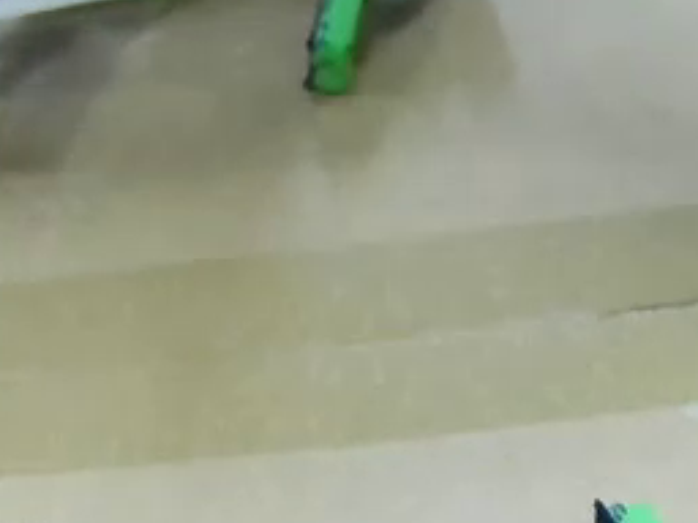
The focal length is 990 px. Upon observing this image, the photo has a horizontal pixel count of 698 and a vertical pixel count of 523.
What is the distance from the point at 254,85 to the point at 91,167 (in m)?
0.042

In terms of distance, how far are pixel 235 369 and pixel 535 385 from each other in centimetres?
5.4

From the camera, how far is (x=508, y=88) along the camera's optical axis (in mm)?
221

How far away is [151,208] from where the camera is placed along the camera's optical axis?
0.677 ft

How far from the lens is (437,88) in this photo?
0.730ft

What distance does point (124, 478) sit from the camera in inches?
6.49

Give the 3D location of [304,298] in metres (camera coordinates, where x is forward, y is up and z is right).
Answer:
(0.187, -0.007, -0.008)

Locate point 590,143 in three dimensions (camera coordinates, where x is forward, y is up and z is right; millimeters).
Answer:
(209, 26, 52)

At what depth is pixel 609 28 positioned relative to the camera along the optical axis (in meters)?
0.233

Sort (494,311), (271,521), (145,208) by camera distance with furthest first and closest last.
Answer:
1. (145,208)
2. (494,311)
3. (271,521)

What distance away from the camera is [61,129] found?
0.738 ft

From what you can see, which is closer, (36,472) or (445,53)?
(36,472)

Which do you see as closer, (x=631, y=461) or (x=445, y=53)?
(x=631, y=461)

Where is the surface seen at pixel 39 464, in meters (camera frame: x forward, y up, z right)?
(0.168, -0.036, -0.055)

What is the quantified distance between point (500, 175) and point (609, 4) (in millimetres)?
68

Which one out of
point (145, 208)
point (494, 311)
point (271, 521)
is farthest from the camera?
point (145, 208)

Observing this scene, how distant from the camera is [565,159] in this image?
0.205m

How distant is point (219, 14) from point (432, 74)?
60 millimetres

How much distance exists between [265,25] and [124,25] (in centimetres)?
3.8

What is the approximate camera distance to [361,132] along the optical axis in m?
0.215

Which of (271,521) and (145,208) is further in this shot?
(145,208)

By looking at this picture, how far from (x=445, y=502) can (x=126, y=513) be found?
0.053 m

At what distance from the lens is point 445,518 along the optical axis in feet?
0.507
